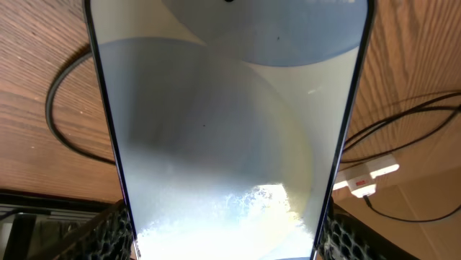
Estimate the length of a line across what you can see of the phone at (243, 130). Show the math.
Physical size ≈ 7.5 cm
Edges: (109, 130), (346, 130)
Size in pixels = 346 − 109 = 237 px
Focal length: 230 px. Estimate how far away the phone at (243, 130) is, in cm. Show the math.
Depth = focal length × physical size ÷ size in pixels = 230 × 7.5 ÷ 237 = 7.3 cm
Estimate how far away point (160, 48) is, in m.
0.065
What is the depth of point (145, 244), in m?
0.093
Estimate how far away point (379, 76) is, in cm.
24.4
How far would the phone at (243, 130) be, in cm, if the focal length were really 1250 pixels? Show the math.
Depth = focal length × physical size ÷ size in pixels = 1250 × 7.5 ÷ 237 = 39.6 cm
